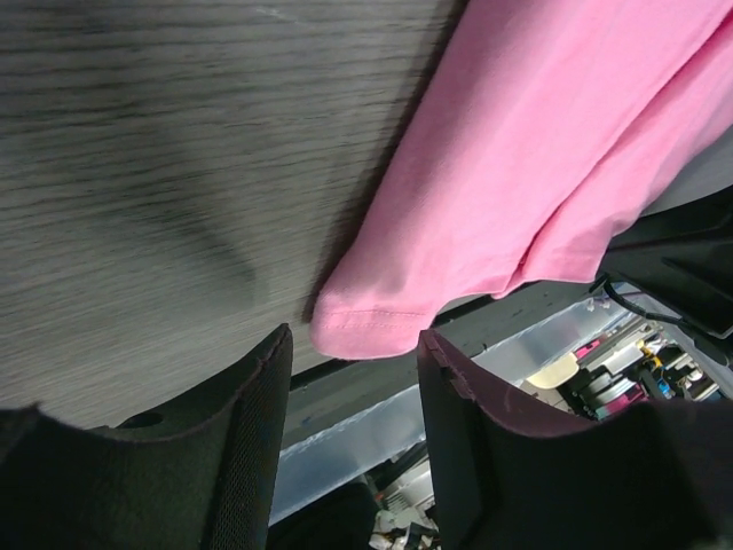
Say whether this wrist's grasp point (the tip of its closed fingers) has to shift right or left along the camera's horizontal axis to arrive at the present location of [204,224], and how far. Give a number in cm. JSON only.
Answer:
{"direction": "left", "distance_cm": 3.7}

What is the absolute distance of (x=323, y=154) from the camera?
0.113 meters

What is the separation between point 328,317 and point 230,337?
36 millimetres

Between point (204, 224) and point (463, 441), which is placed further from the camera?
point (204, 224)

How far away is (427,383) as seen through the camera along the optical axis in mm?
124

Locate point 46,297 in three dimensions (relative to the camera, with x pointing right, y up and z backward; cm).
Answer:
(-7.4, -0.5, -10.3)

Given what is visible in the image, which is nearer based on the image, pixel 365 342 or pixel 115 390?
pixel 115 390

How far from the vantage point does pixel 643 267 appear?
27.9 cm

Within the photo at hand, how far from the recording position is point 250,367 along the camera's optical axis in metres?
0.106

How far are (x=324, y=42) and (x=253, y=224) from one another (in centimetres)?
5.0

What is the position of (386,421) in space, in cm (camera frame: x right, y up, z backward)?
(1.9, -14.2, -44.5)

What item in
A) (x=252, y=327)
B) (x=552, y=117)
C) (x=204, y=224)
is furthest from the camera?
(x=252, y=327)

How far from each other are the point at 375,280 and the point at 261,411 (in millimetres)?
65

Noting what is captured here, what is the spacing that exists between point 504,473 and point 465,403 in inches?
0.87

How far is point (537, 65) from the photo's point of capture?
103 millimetres

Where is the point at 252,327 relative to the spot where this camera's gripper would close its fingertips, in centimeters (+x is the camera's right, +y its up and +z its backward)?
(-3.9, 0.0, -1.6)

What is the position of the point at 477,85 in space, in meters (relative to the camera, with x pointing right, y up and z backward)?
(0.025, 0.044, -0.103)

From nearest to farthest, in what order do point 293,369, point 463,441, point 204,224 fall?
point 463,441
point 204,224
point 293,369

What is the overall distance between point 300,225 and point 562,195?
128 mm

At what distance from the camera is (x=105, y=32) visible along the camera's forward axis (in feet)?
0.221

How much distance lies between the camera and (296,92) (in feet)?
0.308

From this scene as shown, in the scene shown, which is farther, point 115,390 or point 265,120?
point 115,390

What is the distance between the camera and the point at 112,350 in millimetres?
132

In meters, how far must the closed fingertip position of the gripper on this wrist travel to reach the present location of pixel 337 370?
0.110

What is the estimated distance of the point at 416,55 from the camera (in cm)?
10.3

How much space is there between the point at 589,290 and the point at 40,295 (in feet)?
1.520

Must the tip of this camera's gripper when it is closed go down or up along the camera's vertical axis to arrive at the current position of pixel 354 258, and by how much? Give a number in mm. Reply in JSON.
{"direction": "up", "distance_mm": 25}
